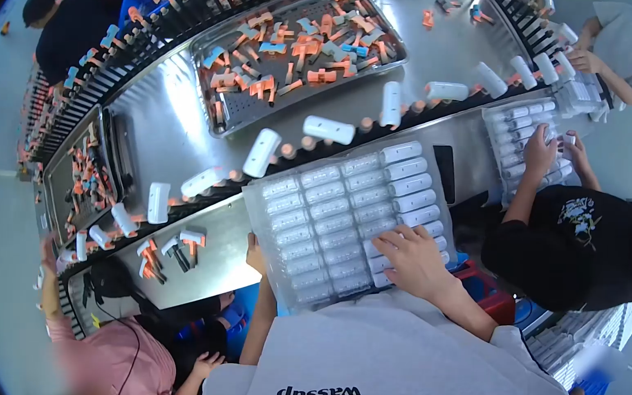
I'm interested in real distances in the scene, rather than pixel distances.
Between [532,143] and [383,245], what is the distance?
424 mm

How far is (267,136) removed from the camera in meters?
0.384

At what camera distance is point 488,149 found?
0.596m

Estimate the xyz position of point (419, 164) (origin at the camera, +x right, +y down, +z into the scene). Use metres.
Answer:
(0.194, -0.063, 0.442)

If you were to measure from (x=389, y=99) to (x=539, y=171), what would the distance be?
0.393 meters

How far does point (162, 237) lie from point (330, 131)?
61.7 cm

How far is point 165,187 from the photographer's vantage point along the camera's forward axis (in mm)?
421

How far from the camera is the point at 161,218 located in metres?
0.416

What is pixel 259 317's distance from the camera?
0.486 metres

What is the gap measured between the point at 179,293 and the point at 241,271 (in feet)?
0.842

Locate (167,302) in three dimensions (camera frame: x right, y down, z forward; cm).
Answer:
(-51.3, 35.2, 69.6)

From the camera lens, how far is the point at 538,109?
1.714ft

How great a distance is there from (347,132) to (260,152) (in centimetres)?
13.8

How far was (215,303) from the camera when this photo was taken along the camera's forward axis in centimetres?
116.5

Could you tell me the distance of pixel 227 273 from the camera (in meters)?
0.667

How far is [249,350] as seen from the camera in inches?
16.45

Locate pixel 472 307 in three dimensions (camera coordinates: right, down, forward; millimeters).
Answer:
(246, 178, 315)

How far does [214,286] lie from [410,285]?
565mm
